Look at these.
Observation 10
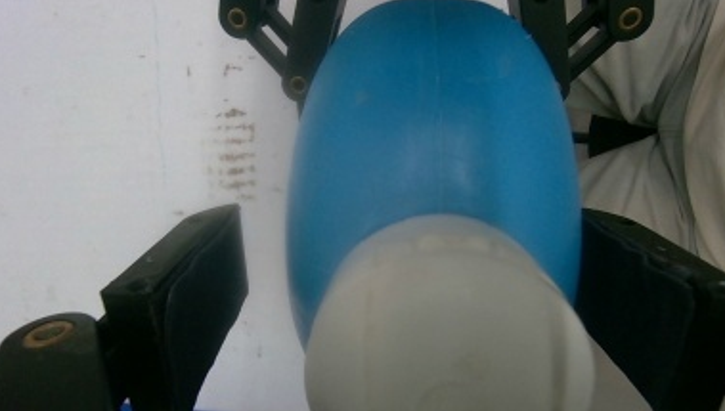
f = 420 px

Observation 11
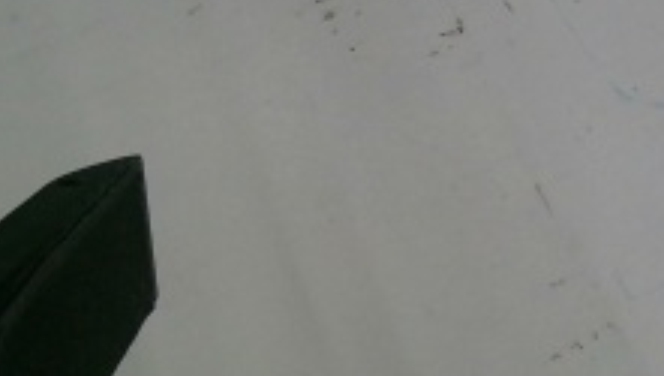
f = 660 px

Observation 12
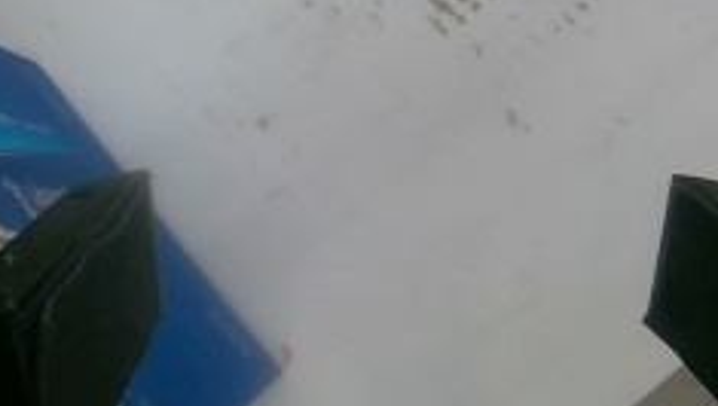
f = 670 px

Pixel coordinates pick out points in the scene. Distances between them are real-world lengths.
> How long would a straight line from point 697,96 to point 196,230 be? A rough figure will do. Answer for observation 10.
~47 centimetres
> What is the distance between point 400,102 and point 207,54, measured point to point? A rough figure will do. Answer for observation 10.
Around 30 centimetres.
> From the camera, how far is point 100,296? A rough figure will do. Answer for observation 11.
Approximately 8 centimetres.
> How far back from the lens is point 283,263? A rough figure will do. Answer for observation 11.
Estimated at 29 centimetres.
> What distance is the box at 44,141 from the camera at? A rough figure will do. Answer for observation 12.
Roughly 33 centimetres.
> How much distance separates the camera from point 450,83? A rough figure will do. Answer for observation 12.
Point 450,83 sits about 38 centimetres away.
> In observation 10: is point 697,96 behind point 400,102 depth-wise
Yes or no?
yes
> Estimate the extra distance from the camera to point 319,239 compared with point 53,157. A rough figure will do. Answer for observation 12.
6 centimetres, approximately.
